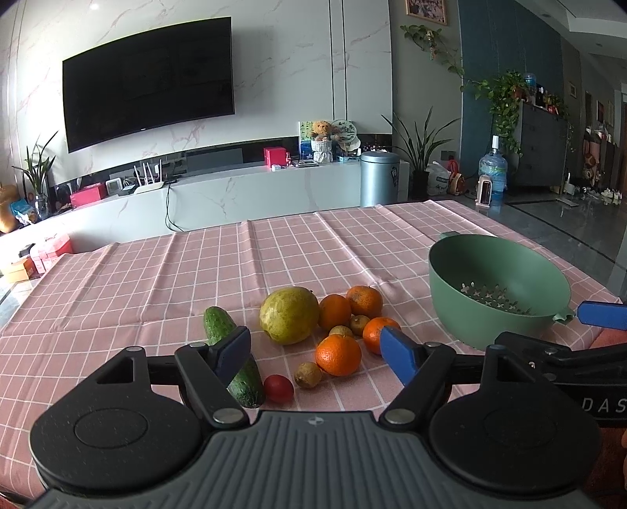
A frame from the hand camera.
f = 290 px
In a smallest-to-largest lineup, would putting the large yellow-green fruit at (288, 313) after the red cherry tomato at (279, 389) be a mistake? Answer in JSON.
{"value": "no"}
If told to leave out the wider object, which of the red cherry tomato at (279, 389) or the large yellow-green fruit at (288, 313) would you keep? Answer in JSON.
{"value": "the red cherry tomato"}
